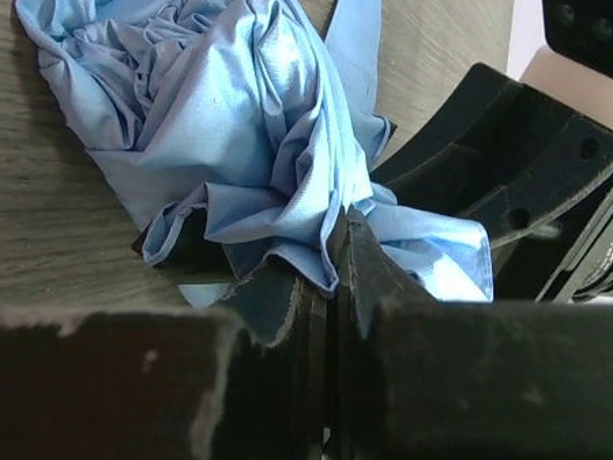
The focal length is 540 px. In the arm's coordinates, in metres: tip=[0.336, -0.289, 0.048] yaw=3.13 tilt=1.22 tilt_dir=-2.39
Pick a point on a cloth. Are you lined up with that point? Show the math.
Cloth: pixel (198, 85)
Spot straight below the gripper: (202, 206)
Error right in the image ≈ -0.044 m
Error up in the image ≈ 0.040 m
Image right, in the arm's axes = (cos(yaw), sin(yaw)) = (cos(3.13), sin(3.13)) = (-1.000, 0.012)
Image up, in the arm's axes = (-sin(yaw), cos(yaw)) = (-0.012, -1.000)
Move = error right × image right + error up × image up = -0.044 × (-1.000, 0.012) + 0.040 × (-0.012, -1.000) = (0.044, -0.041) m
Target = tip + move = (0.336, -0.289) + (0.044, -0.041) = (0.380, -0.330) m
Length of the move = √(0.044² + (-0.041)²) = 0.060 m
Lined up (within 0.02 m)? 0.060 ≥ 0.02, so no
